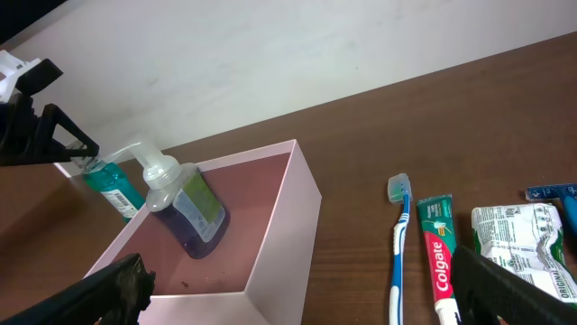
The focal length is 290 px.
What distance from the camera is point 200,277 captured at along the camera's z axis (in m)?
0.351

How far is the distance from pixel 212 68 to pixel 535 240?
0.605 metres

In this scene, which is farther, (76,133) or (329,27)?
(329,27)

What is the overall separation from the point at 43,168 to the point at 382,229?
1062 millimetres

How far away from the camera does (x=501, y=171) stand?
30.4 centimetres

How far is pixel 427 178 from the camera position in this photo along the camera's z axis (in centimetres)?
33.8

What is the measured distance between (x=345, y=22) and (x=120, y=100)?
0.577m

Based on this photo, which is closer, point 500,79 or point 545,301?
point 545,301

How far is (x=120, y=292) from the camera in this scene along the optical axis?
0.076 metres

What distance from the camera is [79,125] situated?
81.6cm

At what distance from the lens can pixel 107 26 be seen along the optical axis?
627 mm

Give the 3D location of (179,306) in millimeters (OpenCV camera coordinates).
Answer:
(-79, 107, 216)

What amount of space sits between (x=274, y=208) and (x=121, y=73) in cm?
63.1

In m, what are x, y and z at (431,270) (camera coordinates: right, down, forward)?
(0.117, 0.087, 0.233)

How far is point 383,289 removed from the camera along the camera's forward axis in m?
0.252

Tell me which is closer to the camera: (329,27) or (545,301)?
(545,301)

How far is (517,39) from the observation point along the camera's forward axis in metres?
0.493

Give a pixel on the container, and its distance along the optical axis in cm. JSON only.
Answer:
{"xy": [301, 194], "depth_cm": 31.8}
